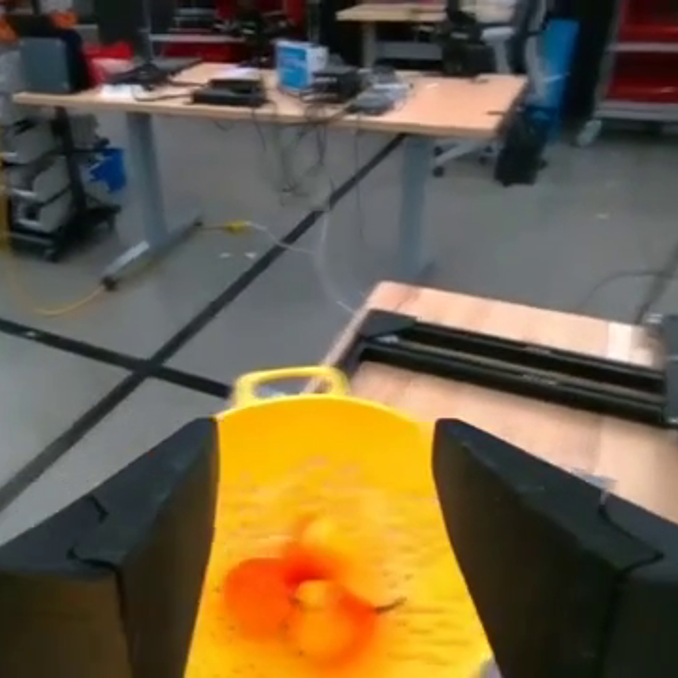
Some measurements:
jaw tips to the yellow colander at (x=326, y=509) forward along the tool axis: 0.149 m
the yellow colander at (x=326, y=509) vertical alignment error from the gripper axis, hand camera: 0.117 m down
